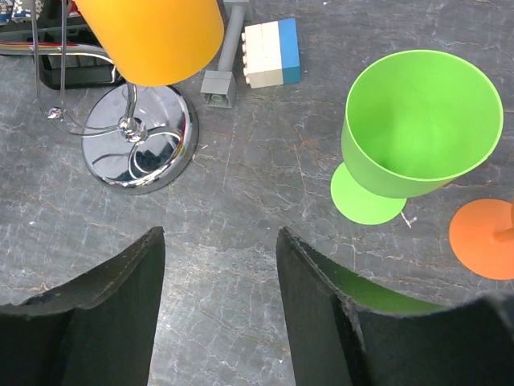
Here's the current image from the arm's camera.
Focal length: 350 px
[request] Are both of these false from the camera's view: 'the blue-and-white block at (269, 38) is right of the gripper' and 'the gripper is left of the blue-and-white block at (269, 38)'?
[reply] No
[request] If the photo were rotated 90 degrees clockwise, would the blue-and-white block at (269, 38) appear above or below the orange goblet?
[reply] Above
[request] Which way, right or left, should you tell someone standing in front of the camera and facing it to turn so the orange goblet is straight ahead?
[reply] Left
